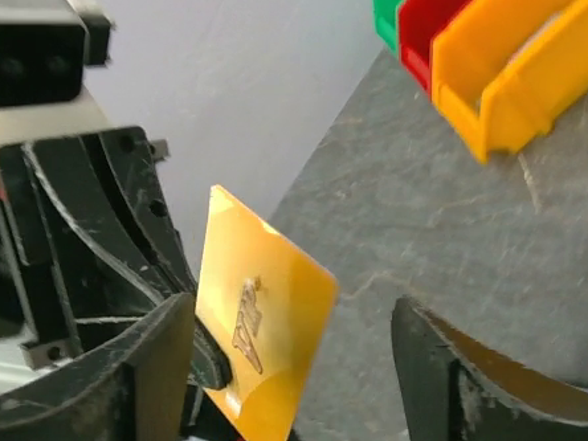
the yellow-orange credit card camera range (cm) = 15
